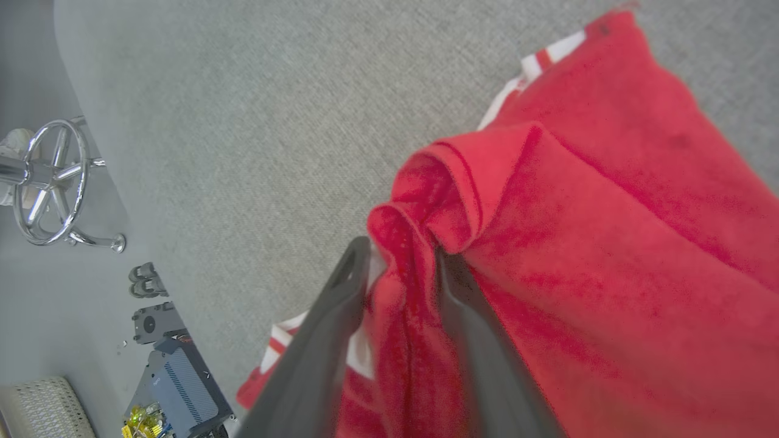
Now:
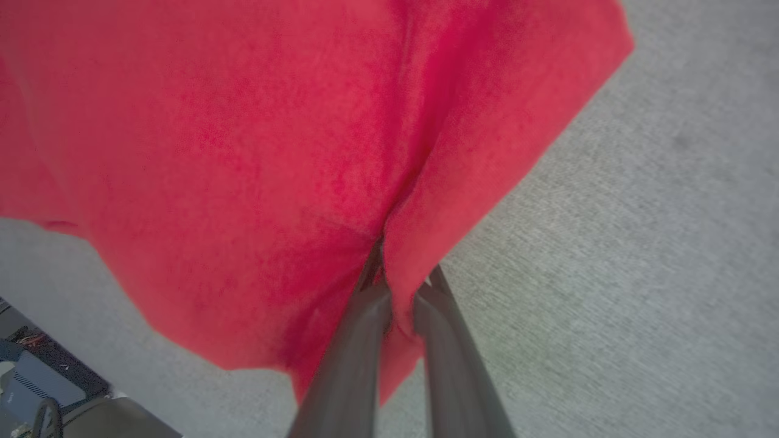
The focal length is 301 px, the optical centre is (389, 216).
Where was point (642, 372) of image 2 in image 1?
out of view
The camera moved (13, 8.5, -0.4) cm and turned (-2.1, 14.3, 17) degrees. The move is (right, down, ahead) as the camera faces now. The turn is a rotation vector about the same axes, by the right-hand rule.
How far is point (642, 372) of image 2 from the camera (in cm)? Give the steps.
In image 1: out of view, so can't triangulate
Depth by eye ≈ 10.3 cm
